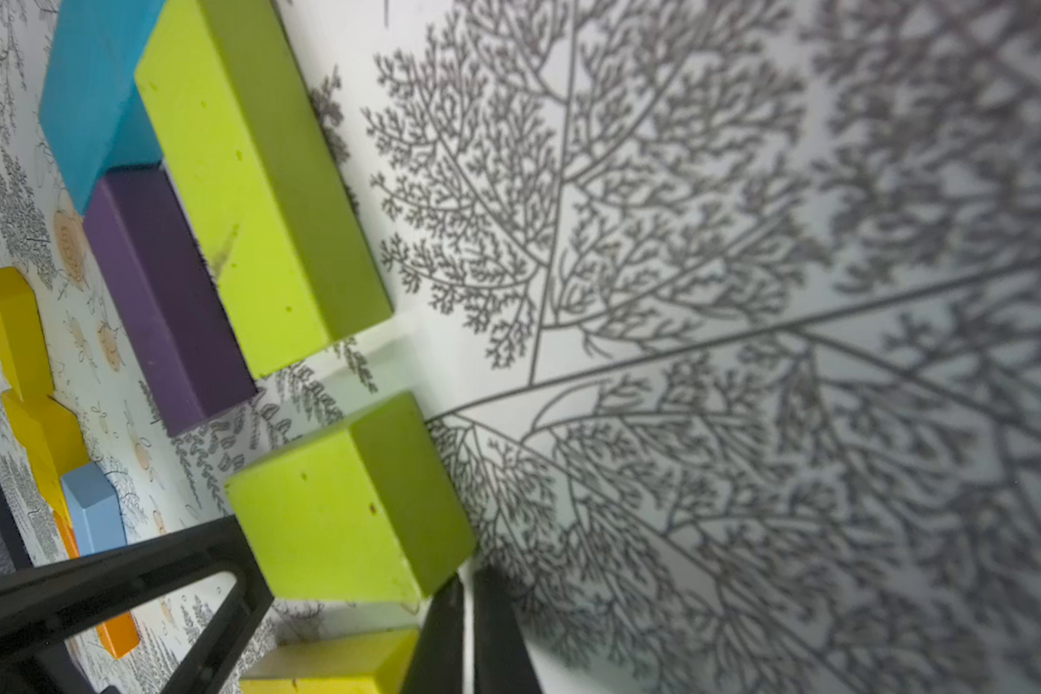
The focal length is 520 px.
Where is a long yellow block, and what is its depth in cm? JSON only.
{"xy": [2, 283], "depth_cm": 25.5}
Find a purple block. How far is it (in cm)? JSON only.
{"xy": [140, 238], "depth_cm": 12.4}
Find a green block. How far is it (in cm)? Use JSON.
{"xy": [248, 158], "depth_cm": 8.1}
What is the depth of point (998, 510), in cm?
4.8
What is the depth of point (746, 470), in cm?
6.1
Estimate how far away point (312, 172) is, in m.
0.09
